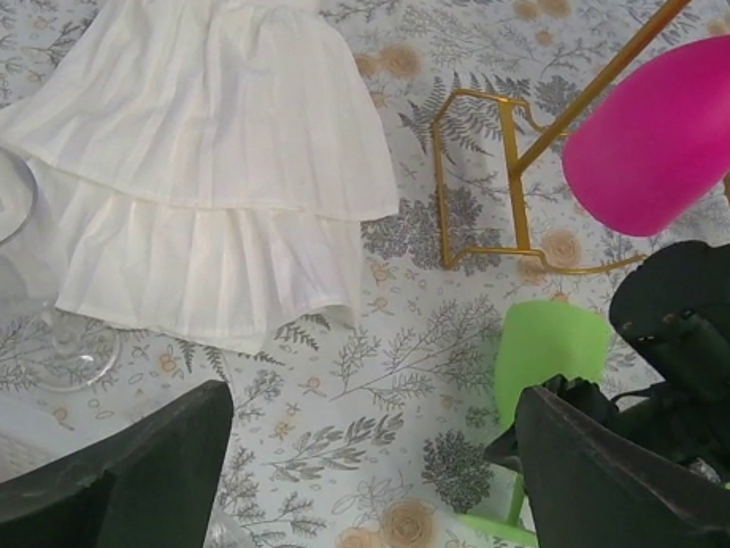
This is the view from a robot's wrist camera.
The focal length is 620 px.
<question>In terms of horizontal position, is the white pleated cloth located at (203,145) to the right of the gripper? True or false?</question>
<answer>false</answer>
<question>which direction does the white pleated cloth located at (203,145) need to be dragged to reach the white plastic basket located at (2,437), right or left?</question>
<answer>left</answer>
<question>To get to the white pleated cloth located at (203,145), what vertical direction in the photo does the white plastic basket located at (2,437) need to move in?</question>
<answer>up</answer>
